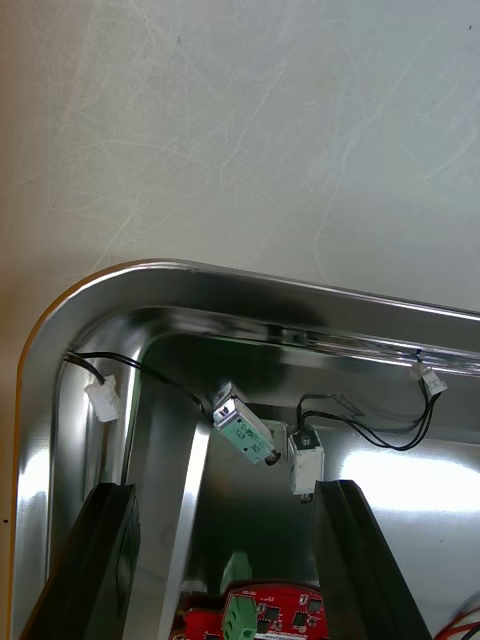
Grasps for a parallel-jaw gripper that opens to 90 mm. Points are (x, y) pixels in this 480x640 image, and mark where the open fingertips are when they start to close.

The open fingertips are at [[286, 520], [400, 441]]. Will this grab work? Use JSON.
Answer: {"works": false, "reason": "misses"}

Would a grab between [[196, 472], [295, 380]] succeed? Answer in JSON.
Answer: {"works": true}

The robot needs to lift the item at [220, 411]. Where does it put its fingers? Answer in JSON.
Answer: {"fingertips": [[210, 454], [285, 403]]}

